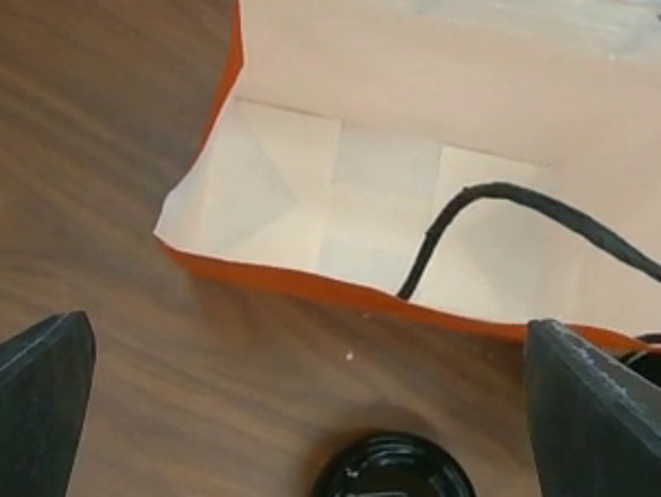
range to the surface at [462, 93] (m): 0.398
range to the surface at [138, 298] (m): 0.501
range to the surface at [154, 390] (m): 0.497
